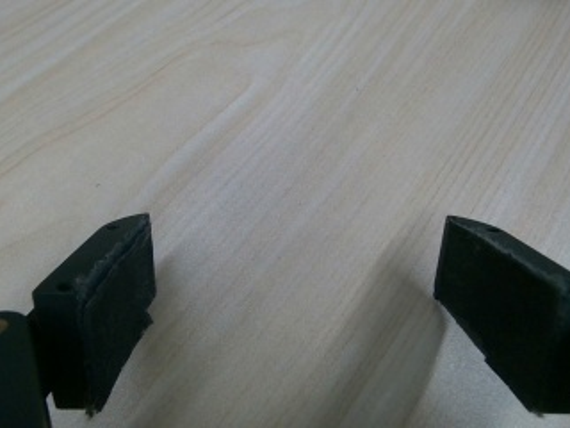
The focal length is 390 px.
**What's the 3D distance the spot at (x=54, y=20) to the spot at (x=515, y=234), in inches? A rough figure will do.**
approximately 7 inches

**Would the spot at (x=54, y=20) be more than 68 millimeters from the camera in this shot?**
yes

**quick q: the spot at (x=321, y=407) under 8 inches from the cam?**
yes

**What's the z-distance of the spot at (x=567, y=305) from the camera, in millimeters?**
approximately 64 millimeters

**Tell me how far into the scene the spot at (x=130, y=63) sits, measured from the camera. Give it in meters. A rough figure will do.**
approximately 0.14 meters

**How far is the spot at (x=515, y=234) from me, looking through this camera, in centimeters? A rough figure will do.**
approximately 12 centimeters

